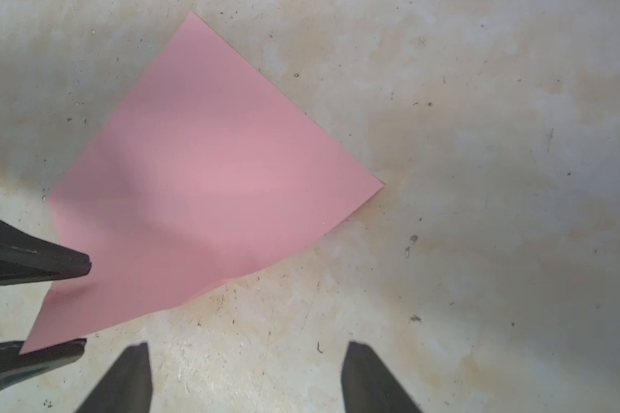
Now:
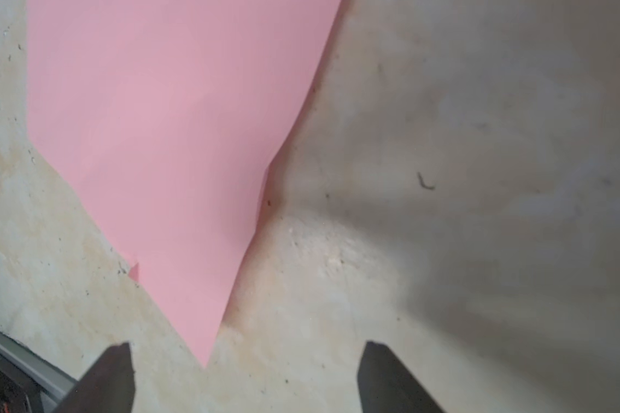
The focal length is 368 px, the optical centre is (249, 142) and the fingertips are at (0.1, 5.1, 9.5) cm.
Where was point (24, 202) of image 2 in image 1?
[7, 219]
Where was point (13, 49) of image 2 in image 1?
[78, 118]
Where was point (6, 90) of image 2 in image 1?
[50, 136]
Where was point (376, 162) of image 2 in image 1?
[301, 328]
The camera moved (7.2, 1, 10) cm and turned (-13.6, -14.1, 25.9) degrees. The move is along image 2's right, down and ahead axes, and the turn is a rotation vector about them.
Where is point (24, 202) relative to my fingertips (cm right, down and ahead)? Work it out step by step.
Match in image 1: (7, 219)
Lens distortion: small
Corrected for the turn = (7, 219) rotated by (13.6, 14.1, -25.9) degrees = (156, 195)
Disparity in x = 156 - 24 = 132 px
Pixels from centre = 156 - 249 = -93 px
Depth = (focal length · move right - pixels from centre · move ahead) / disparity = (368 · 7.2 - (-93) · 10) / 132 = (2649.6 - (-930)) / 132 = 3579.6 / 132 = 27.1 cm
Right of the camera ≈ -16.6 cm
Down from the camera ≈ 4.1 cm
From the fingertips = (right, down, depth) - fingertips = (-16.6, 4.1, 27.1) - (0.1, 5.1, 9.5) = (-16.7, -1.0, 17.6) cm
Between the fingers? no
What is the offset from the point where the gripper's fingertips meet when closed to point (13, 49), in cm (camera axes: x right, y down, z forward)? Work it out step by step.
Match in image 1: (78, 118)
Lens distortion: small
Corrected for the turn = (78, 118) rotated by (13.6, 14.1, -25.9) degrees = (161, 90)
Disparity in x = 161 - 13 = 148 px
Pixels from centre = 161 - 249 = -88 px
Depth = (focal length · move right - pixels from centre · move ahead) / disparity = (368 · 7.2 - (-88) · 10) / 148 = (2649.6 - (-880)) / 148 = 3529.6 / 148 = 23.8 cm
Right of the camera ≈ -15.2 cm
Down from the camera ≈ -5.7 cm
From the fingertips = (right, down, depth) - fingertips = (-15.2, -5.7, 23.8) - (0.1, 5.1, 9.5) = (-15.3, -10.8, 14.3) cm
Between the fingers? no
